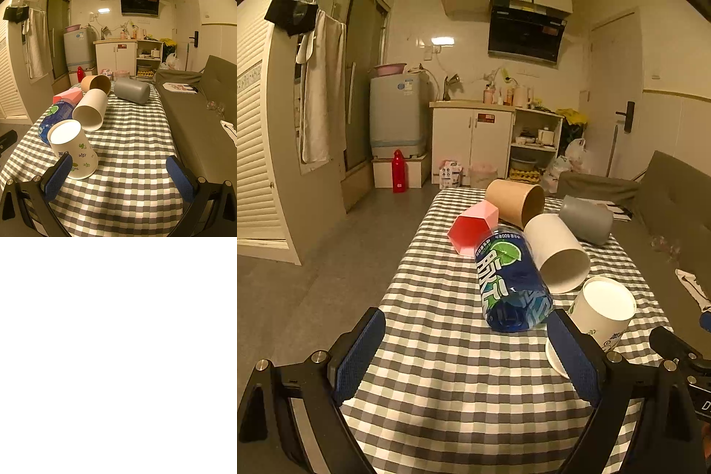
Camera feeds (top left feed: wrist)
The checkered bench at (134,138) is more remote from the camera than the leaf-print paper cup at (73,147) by 10 cm.
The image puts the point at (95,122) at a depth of 27 cm.
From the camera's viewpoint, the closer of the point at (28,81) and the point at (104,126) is the point at (104,126).
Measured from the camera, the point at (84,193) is 14 cm away.
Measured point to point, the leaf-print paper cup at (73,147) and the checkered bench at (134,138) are 13 cm apart.
